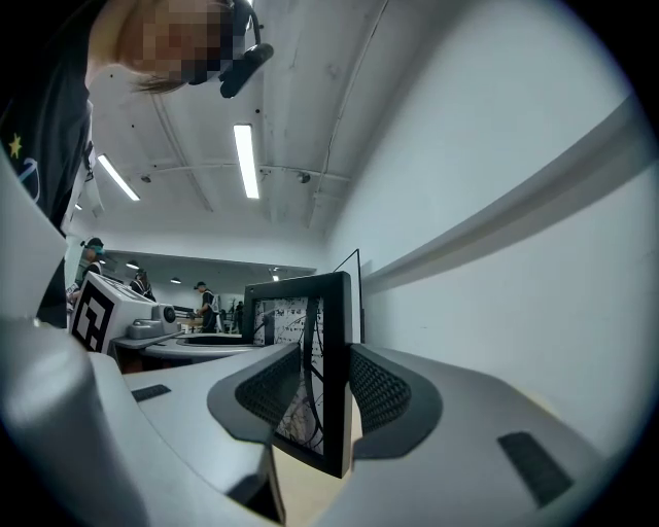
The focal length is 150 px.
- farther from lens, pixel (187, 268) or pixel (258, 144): pixel (187, 268)
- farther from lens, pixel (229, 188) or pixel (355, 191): pixel (229, 188)
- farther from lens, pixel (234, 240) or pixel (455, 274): pixel (234, 240)
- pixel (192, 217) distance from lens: 9.8 ft
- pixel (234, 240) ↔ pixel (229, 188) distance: 3.8 ft
